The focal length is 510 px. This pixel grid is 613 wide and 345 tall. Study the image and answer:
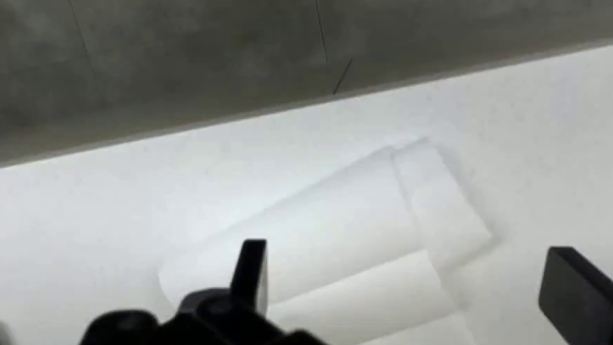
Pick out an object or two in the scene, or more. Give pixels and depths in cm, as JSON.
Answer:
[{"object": "towels", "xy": [343, 224], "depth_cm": 44.9}]

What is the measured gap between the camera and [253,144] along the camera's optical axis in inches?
17.31

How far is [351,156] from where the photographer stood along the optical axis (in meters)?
0.433

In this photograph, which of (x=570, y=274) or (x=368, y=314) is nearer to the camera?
(x=570, y=274)

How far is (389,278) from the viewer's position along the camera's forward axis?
0.457 metres

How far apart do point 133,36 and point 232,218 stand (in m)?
1.067

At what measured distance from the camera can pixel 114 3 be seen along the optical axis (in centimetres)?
135.6

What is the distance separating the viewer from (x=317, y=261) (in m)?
0.462

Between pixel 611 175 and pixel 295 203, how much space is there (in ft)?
0.855

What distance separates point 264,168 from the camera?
0.444 metres

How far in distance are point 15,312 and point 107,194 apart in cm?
17.7

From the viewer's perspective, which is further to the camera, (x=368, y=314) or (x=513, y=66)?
(x=368, y=314)

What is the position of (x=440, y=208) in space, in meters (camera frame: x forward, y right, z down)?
(0.436, 0.115, 0.031)

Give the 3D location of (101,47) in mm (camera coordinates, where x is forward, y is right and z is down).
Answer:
(1393, -546, -329)

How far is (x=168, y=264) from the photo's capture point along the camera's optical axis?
481mm

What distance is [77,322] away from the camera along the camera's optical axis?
0.514 m

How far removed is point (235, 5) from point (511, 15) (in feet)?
2.207

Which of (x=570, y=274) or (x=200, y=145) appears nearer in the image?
(x=570, y=274)
